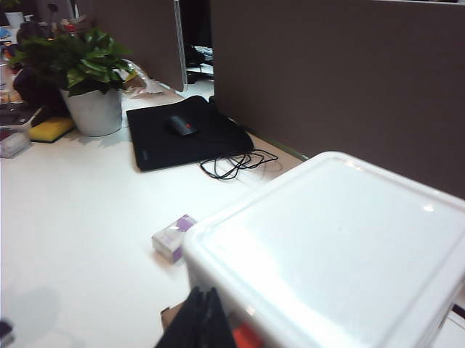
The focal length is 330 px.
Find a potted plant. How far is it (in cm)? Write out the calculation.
Location: (91, 109)
Opposite edges: (62, 94), (114, 41)
Apparent size = √((114 - 62)² + (94 - 41)²) = 74 px
Actual size ≈ 19.3 cm
Distance from the camera = focal length × actual size / apparent size = 330 × 19.3 / 74 = 86.1 cm
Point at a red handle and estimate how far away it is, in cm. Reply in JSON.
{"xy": [244, 336], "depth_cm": 17.7}
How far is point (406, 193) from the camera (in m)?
0.241
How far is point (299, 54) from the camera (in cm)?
67.3
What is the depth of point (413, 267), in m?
0.184
